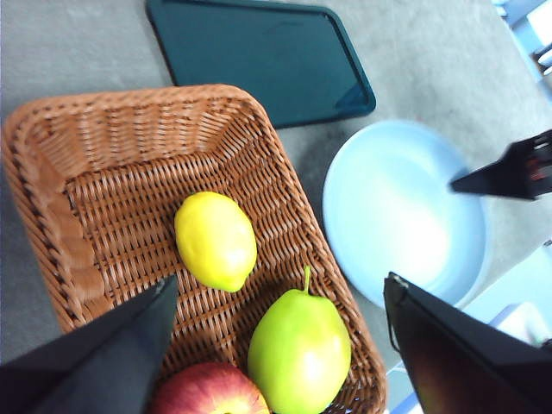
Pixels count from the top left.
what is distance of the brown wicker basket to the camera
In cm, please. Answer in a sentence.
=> From the look of it, the brown wicker basket is 29.0cm from the camera.
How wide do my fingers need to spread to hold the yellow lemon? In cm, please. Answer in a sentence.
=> The yellow lemon has a width of 5.7cm.
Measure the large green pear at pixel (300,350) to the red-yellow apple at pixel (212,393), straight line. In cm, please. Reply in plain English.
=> Straight-line distance, the large green pear to the red-yellow apple: 6.5cm.
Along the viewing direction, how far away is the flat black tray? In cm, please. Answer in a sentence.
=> The scene depth at the flat black tray is 44.1cm.
